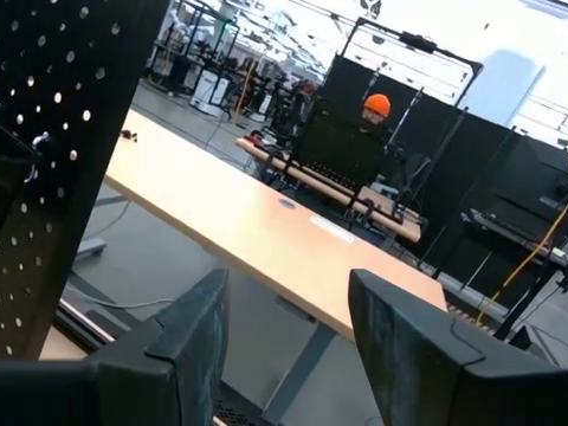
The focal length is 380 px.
Question: Camera distance of pixel (533, 19)? A rough figure will do.
Answer: 11 ft

Question: Could you tell me how far apart the board at (71, 101) and pixel (502, 253) really are? A rough figure will do.
Answer: 8 ft

Question: For the log: distance between pixel (464, 147) and pixel (211, 352)? A rough figure will do.
Answer: 14 ft

Question: Tell me which of pixel (207, 176) and pixel (20, 154) is more distant from the lens.
Answer: pixel (207, 176)

Question: Depth comparison between pixel (501, 225) and the board at (71, 101): which is farther?
Answer: pixel (501, 225)

Question: Looking at this photo, what's the depth of pixel (464, 147)? A rough figure will do.
Answer: 13 ft

